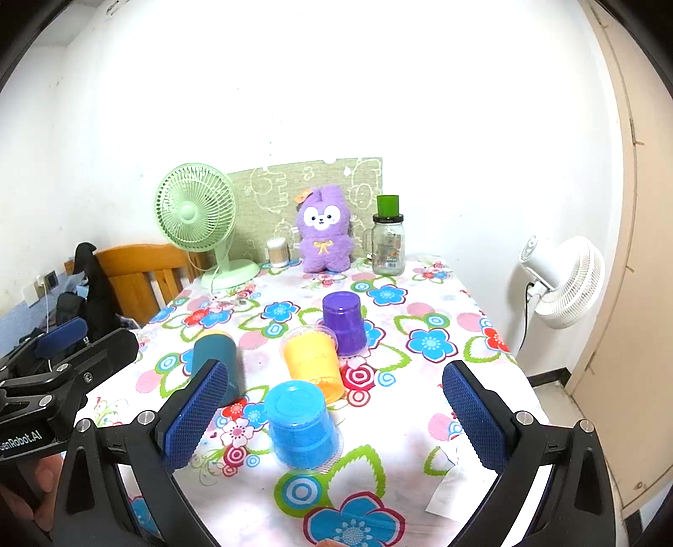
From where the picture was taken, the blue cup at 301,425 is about 0.182 m away.
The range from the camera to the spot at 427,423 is 0.247 m.
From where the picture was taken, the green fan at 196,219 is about 0.507 m away.
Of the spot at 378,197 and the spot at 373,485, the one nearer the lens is the spot at 373,485.
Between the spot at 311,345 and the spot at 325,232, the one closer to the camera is the spot at 311,345.
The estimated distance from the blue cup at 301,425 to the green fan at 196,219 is 0.503 m.
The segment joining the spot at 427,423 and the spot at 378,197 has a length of 0.463 m.
